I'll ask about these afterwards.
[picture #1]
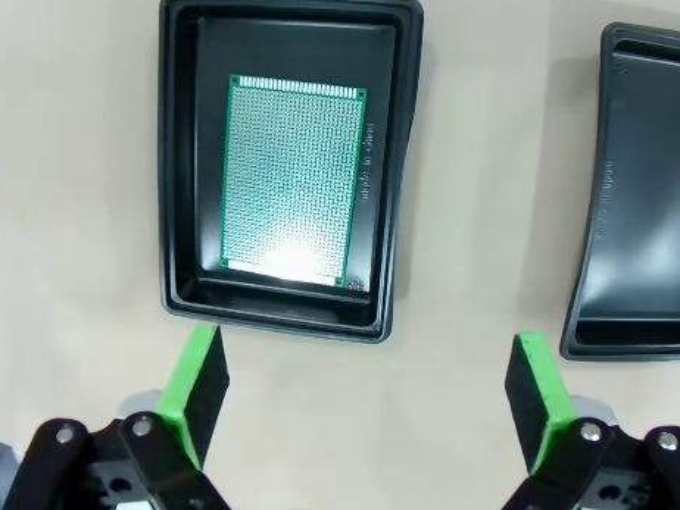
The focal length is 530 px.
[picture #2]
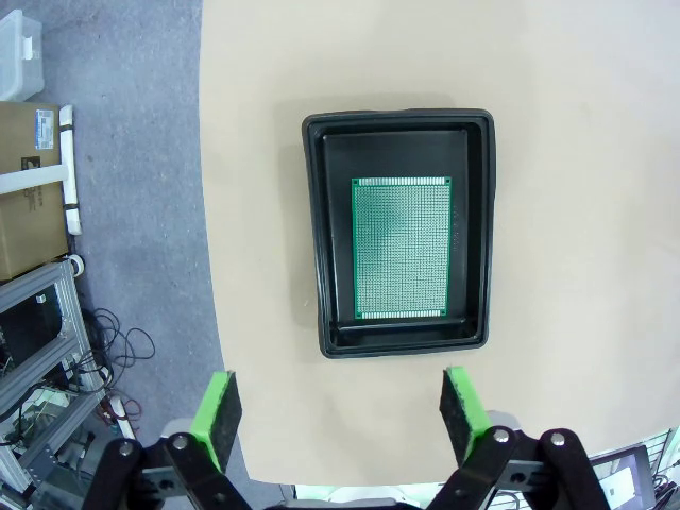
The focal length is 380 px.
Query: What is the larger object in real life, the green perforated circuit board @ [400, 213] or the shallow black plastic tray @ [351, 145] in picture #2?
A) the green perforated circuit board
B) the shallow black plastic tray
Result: B)
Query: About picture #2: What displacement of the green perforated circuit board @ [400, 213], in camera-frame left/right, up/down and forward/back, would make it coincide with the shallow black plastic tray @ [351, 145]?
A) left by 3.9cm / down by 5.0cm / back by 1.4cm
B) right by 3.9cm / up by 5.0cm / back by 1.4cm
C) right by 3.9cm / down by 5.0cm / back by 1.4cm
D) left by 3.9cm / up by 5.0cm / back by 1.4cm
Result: D)
